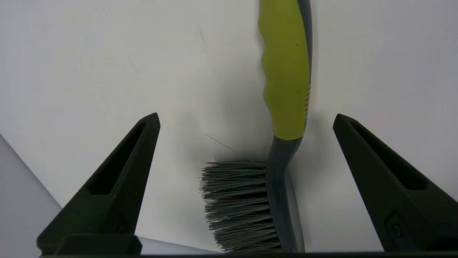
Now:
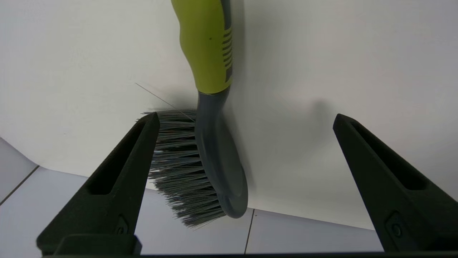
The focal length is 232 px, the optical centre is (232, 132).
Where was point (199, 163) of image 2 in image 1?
[267, 211]
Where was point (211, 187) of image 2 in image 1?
[275, 239]
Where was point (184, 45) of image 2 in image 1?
[270, 98]
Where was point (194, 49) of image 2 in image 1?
[280, 100]
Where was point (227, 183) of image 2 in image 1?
[292, 233]
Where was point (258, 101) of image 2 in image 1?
[323, 148]
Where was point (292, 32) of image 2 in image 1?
[360, 84]
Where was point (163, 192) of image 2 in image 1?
[221, 245]
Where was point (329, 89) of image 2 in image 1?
[395, 133]
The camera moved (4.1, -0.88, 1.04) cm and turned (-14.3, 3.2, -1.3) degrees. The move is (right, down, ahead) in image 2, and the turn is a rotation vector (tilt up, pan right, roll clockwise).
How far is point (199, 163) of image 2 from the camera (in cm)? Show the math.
Match in image 1: (267, 211)
Lens distortion: small
Without the rotation = (267, 211) rotated by (14.3, -3.2, 1.3) degrees = (251, 151)
Disparity in x = 251 - 199 = 52 px
Pixels from centre = 251 - 232 = 19 px
Depth = (focal length * move right - pixels from centre * move ahead) / disparity = (232 * 4.1 - 19 * 1.04) / 52 = (951.2 - 19.76) / 52 = 931.44 / 52 = 17.9 cm
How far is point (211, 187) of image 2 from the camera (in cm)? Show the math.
Match in image 1: (275, 239)
Lens distortion: small
Without the rotation = (275, 239) rotated by (14.3, -3.2, 1.3) degrees = (257, 175)
Disparity in x = 257 - 211 = 46 px
Pixels from centre = 257 - 232 = 25 px
Depth = (focal length * move right - pixels from centre * move ahead) / disparity = (232 * 4.1 - 25 * 1.04) / 46 = (951.2 - 26) / 46 = 925.2 / 46 = 20.1 cm
